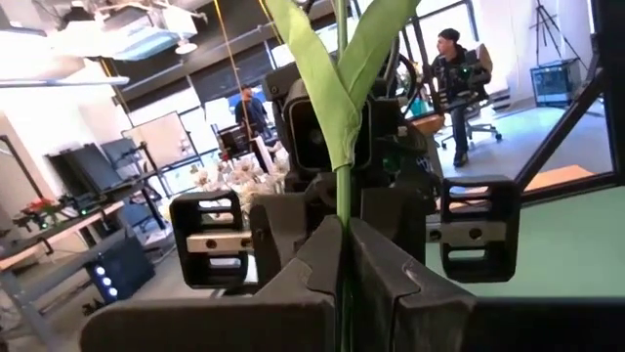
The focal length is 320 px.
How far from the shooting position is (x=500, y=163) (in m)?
3.134

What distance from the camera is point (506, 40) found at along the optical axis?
419.7cm

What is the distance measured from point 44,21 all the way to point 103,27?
0.516m

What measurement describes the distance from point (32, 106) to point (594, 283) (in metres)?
4.898

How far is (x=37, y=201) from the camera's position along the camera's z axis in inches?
123.47

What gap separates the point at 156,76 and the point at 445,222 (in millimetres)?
5456

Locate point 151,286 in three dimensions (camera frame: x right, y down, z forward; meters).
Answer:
(-1.627, 1.062, 3.118)

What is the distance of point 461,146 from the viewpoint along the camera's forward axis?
3445 mm

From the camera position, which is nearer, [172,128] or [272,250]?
[272,250]

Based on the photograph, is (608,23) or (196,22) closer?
(608,23)

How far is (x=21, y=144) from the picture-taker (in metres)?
3.381

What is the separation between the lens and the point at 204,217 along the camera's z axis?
0.609 ft

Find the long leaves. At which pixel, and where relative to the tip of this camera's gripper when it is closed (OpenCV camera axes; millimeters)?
(331, 88), offset (-5, -49, -5)

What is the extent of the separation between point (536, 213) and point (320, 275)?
670 millimetres

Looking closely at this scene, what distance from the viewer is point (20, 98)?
348.2cm

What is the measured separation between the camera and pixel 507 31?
13.667 ft

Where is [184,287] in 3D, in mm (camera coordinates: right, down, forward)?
(-1184, 979, 2829)

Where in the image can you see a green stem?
(342, 210)

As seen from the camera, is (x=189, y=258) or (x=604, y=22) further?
(x=604, y=22)
